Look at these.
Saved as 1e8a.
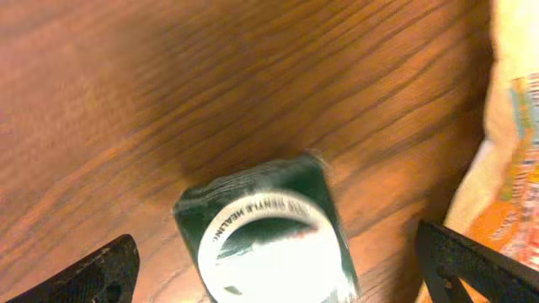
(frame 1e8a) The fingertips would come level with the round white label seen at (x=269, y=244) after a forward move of 9mm.
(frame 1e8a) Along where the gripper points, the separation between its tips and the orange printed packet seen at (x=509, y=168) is 46mm.
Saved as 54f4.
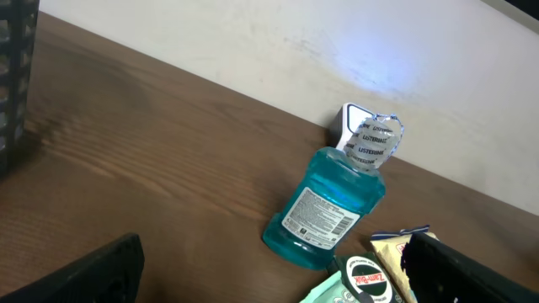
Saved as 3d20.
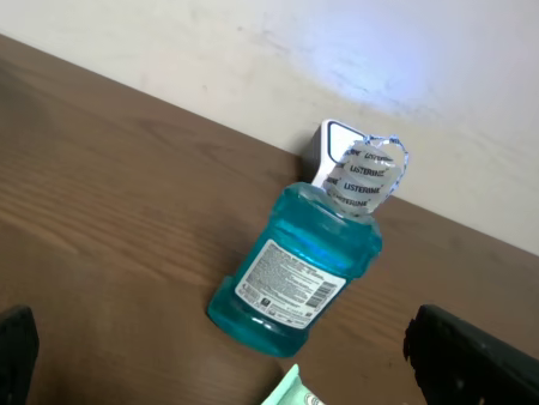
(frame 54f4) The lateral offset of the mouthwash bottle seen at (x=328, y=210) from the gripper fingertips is 53mm right.
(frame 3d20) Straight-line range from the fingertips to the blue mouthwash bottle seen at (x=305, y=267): 165mm.
